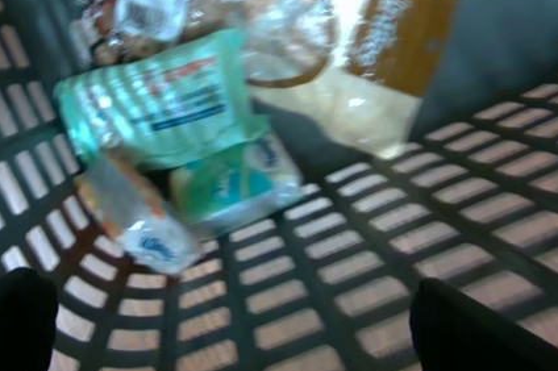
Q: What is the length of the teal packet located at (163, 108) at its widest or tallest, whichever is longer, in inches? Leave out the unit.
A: 4.6
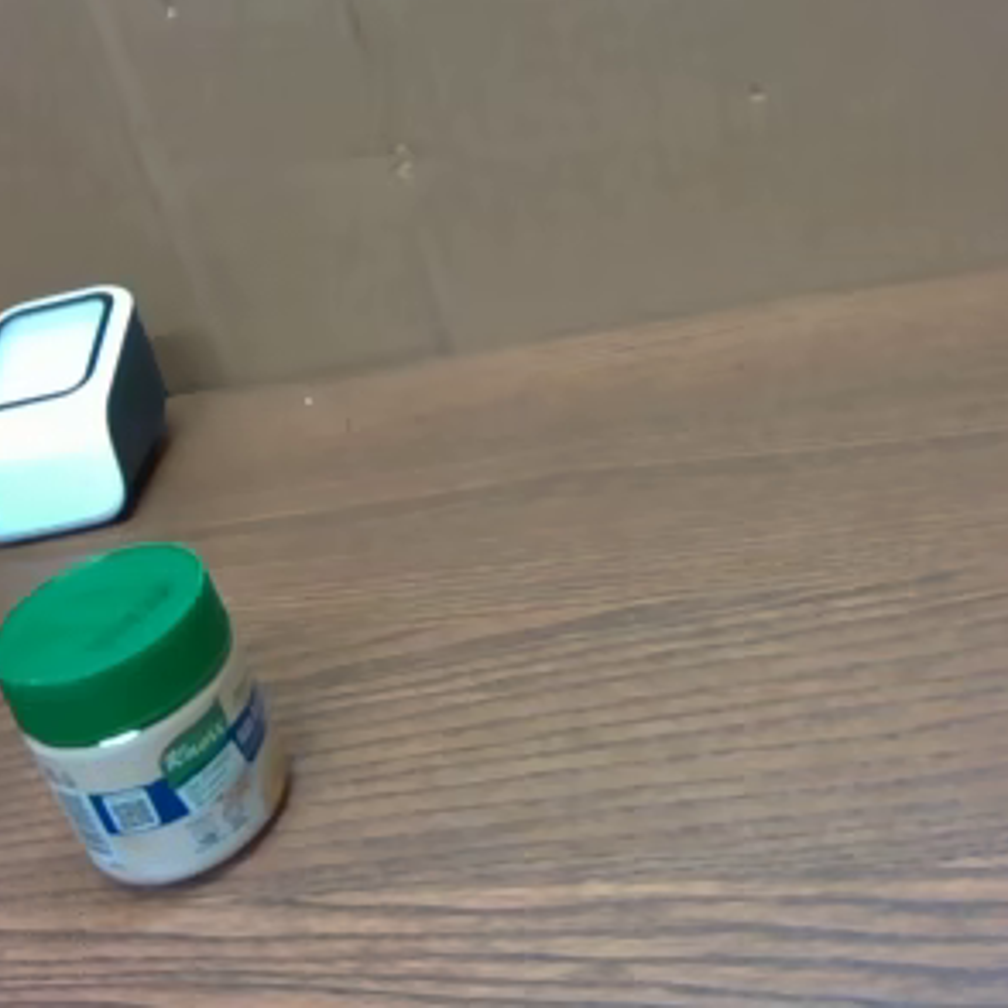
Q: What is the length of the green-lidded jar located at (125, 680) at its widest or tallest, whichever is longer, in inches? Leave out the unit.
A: 4.0
